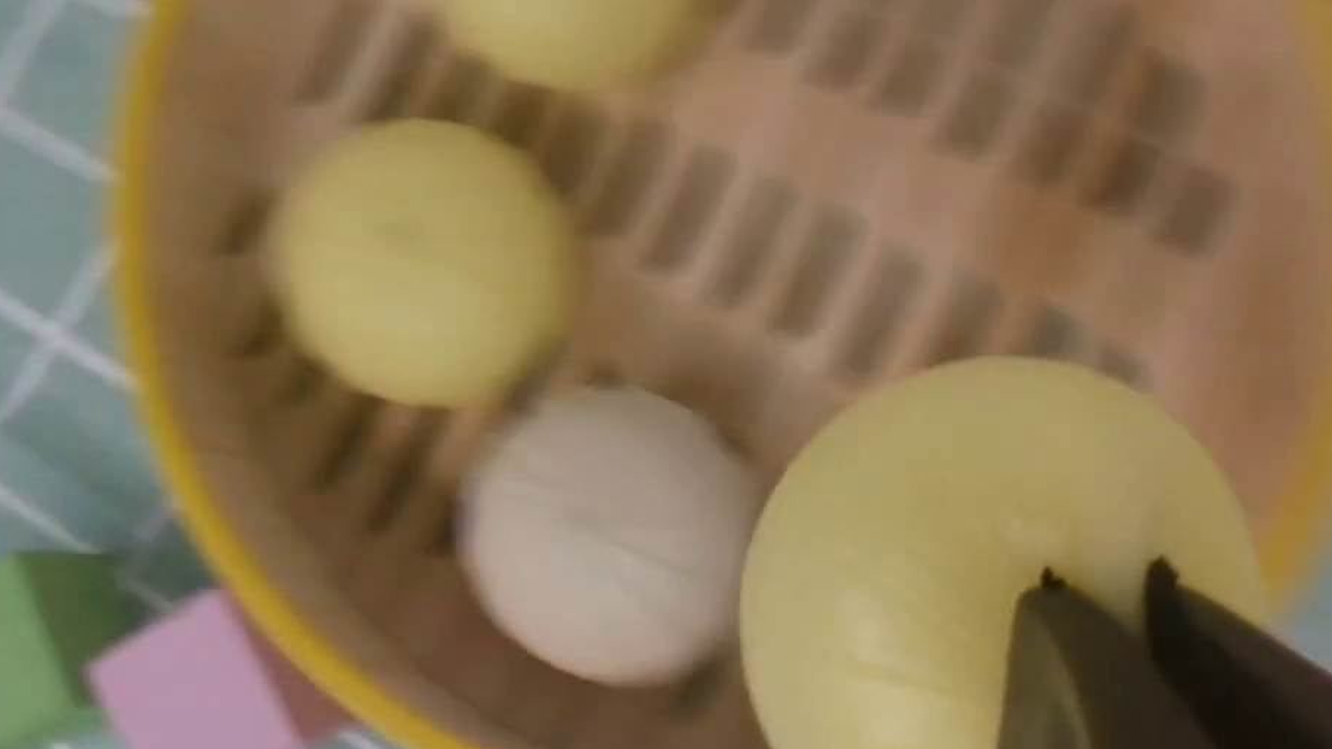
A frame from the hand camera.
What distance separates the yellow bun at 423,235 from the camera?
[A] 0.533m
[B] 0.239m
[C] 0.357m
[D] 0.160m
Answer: [B]
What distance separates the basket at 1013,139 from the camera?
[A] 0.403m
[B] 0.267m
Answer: [B]
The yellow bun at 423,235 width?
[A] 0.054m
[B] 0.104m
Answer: [A]
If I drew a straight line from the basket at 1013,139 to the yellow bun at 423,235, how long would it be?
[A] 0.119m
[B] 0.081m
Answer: [A]
